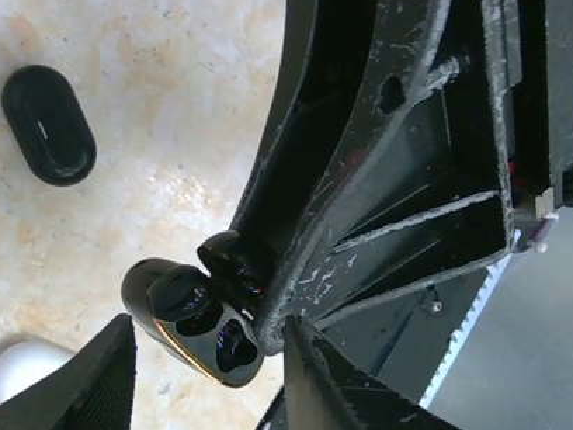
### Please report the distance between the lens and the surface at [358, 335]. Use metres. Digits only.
0.463

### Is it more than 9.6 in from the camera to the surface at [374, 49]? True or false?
False

